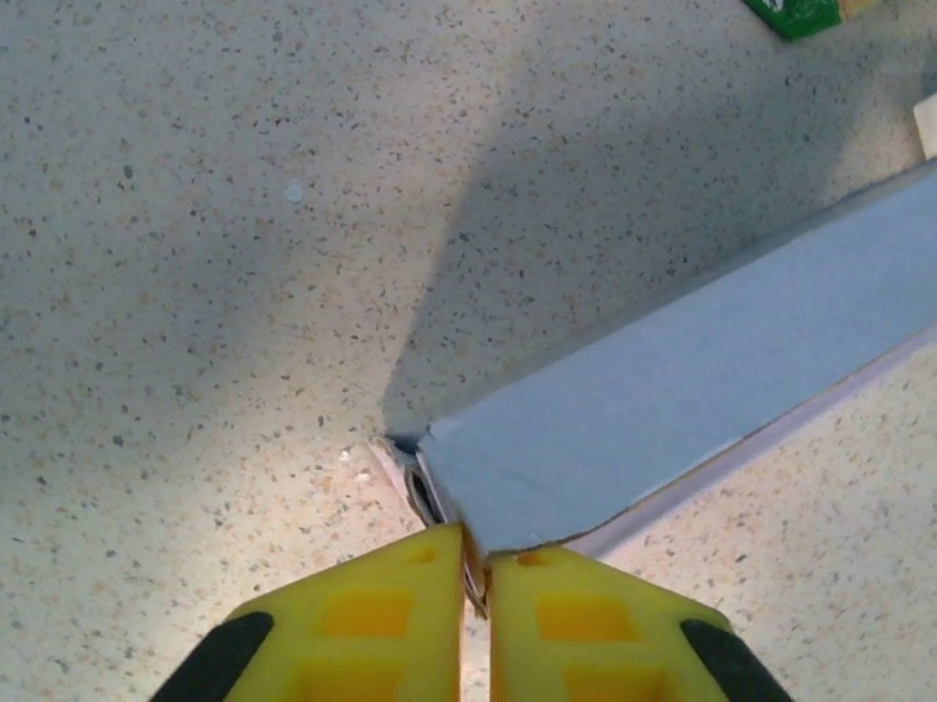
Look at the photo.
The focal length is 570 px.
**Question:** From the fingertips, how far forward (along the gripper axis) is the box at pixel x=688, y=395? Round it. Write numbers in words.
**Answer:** One inch

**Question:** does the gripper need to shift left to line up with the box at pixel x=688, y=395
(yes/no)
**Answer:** No

